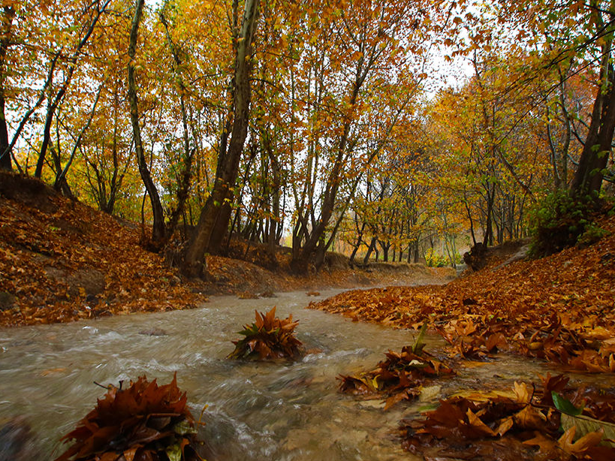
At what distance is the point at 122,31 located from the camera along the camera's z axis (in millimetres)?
13209

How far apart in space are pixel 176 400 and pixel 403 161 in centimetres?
2399

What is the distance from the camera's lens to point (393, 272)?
27.1 metres

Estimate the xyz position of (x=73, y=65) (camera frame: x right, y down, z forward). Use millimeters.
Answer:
(-8090, -5679, 12364)

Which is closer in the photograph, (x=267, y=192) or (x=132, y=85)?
(x=132, y=85)

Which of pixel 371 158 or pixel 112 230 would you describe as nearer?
pixel 112 230

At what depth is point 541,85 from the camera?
7.74 m

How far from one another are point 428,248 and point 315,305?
4757cm

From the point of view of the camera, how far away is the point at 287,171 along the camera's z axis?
15251 millimetres

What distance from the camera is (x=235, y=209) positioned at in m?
15.0

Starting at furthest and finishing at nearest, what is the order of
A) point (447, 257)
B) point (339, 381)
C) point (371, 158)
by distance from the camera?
point (447, 257) > point (371, 158) > point (339, 381)

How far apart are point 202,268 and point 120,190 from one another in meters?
20.7

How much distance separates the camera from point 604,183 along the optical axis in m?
12.5

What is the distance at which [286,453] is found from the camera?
63.0 inches

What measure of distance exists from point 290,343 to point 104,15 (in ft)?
45.7

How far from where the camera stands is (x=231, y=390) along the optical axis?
99.4 inches

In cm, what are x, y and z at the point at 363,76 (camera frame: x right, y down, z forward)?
(223, -618, 1454)

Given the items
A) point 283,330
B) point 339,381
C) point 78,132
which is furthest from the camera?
point 78,132

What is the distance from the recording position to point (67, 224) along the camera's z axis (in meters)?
9.90

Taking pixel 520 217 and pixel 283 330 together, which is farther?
pixel 520 217

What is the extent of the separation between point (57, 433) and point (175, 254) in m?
8.53

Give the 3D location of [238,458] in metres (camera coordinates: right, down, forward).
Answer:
(-0.32, 1.05, 1.64)

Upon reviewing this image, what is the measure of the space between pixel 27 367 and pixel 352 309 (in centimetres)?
438
